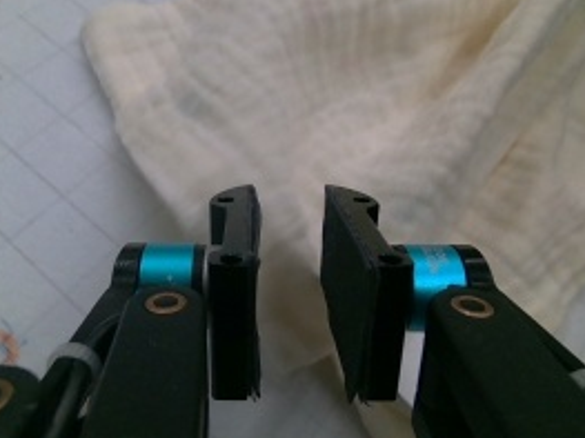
If you stretched a string from the spot at (483,290) straight to the spot at (167,210), how long would it be?
A: 2.1 inches B: 1.3 inches C: 3.4 inches D: 0.8 inches
Answer: C: 3.4 inches
If you stretched a string from the cloth at (392,81) straight to the spot at (312,172), how long would it be?
A: 2.2 inches B: 1.4 inches
Answer: A: 2.2 inches
If you stretched a string from the spot at (223,138) straight to the spot at (528,181), how long would it be?
A: 4.1 inches B: 2.0 inches
Answer: A: 4.1 inches
If you stretched a string from the spot at (176,279) straight to the spot at (461,359), how long would it be?
A: 0.6 inches B: 1.1 inches C: 1.8 inches
Answer: C: 1.8 inches
how far away is the cloth at (392,81) from the camera in this shot
A: 13.5 inches B: 26.5 inches C: 6.9 inches D: 3.5 inches
Answer: C: 6.9 inches
how far away is the spot at (176,279) from the camera in this shot
A: 12.7 inches B: 3.2 inches C: 8.0 inches D: 5.0 inches
Answer: B: 3.2 inches
